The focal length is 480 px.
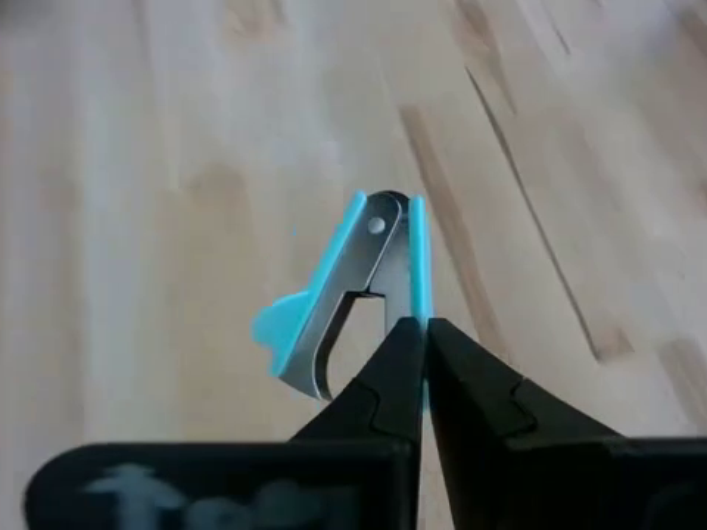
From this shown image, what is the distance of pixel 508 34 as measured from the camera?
0.862ft

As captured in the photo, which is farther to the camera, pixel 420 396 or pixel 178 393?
pixel 178 393

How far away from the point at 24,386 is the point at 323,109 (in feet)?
0.654

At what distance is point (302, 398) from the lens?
0.687ft

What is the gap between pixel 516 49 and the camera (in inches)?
10.17

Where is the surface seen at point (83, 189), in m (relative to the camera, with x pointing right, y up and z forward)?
(-0.146, 0.041, 0.269)

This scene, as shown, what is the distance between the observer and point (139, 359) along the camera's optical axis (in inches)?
8.98

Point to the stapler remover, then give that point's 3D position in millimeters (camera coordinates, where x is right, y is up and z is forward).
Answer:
(355, 287), at (1, -6, 124)

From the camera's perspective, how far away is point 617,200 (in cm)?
21.8

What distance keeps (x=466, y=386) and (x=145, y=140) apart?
25.7 cm

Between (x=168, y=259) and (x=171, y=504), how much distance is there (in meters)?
0.225

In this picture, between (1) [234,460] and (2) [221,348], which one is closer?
(1) [234,460]

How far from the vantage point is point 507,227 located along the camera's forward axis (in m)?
0.222

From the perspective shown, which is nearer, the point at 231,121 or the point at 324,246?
the point at 324,246

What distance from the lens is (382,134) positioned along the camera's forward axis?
0.252 meters

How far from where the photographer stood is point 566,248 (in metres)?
0.214

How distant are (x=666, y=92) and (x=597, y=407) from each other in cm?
16.6

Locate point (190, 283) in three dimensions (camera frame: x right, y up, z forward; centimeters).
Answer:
(-7.8, -0.9, 23.8)
